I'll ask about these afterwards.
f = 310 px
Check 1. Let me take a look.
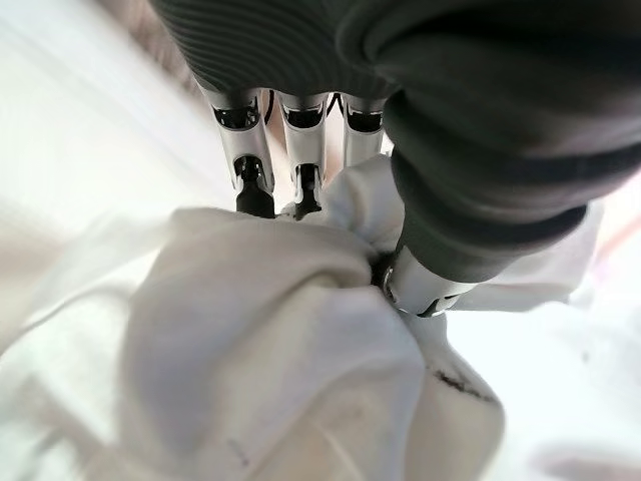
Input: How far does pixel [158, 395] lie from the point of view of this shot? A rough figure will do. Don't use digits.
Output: Four inches
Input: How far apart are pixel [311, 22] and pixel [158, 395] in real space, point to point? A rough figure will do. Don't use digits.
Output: Four inches
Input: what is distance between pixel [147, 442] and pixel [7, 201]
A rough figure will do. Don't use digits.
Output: Twelve inches
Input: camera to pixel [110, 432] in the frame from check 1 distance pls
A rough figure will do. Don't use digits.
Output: Six inches
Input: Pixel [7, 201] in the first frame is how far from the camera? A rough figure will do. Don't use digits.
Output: Eleven inches
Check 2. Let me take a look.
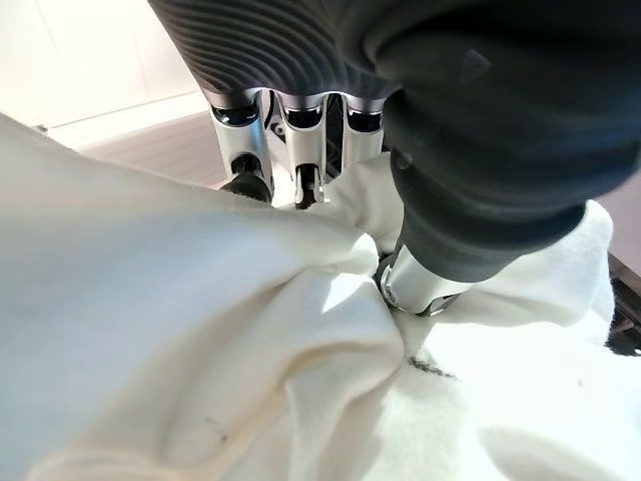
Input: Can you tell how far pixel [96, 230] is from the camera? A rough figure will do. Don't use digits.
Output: Three inches
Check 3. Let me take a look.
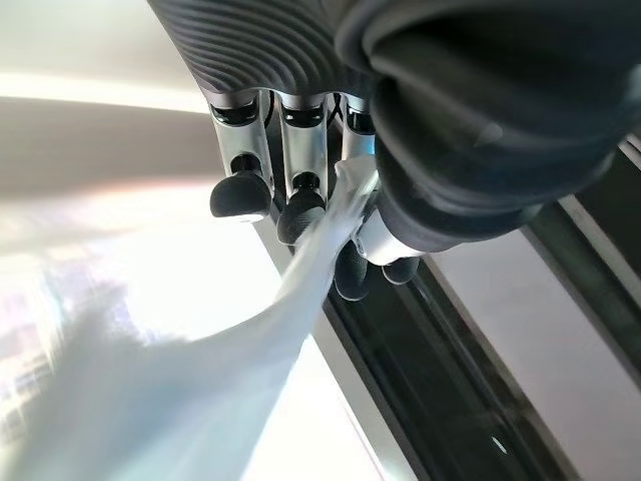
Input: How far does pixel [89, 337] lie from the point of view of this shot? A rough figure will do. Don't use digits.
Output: Three inches
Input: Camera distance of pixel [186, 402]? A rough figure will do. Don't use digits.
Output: Three inches
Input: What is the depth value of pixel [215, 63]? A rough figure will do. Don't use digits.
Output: Three inches
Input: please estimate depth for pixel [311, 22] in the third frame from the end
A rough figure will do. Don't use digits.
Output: Two inches
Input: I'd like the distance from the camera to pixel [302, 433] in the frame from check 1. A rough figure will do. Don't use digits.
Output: Three inches
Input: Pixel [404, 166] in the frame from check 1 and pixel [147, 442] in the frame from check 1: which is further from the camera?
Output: Pixel [147, 442] in the frame from check 1
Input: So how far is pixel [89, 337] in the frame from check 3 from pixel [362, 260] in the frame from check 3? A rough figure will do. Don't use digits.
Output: Four inches
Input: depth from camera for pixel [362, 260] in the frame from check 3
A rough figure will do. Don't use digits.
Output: Six inches
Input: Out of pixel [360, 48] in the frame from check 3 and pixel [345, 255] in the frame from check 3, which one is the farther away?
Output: Pixel [345, 255] in the frame from check 3
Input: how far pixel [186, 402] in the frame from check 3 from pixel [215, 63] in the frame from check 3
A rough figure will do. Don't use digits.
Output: Three inches
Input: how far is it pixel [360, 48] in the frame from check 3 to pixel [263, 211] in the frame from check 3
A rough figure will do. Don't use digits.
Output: Four inches
